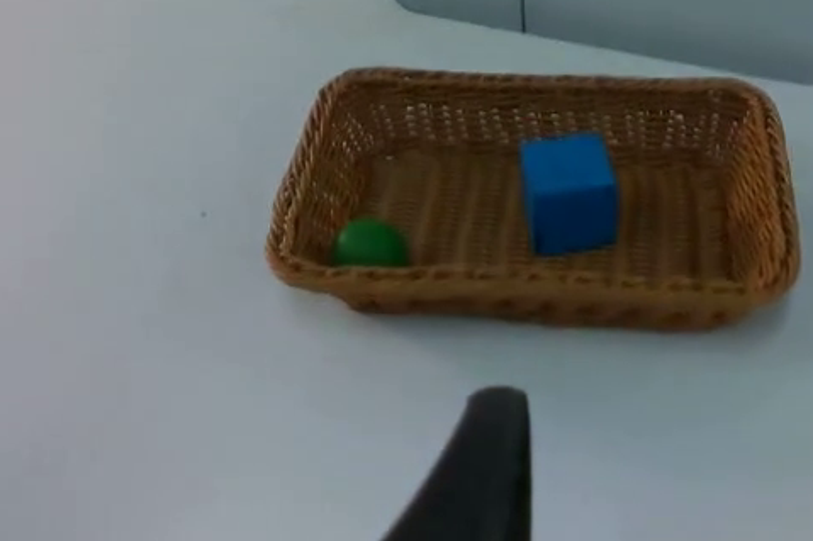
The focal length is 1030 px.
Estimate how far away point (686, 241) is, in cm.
63.2
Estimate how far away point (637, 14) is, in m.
0.82
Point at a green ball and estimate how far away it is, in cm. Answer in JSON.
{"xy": [365, 243], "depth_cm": 58.1}
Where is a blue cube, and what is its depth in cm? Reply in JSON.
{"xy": [569, 185], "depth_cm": 58.7}
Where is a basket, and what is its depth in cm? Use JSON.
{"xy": [411, 150], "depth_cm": 70.8}
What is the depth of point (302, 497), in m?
0.52
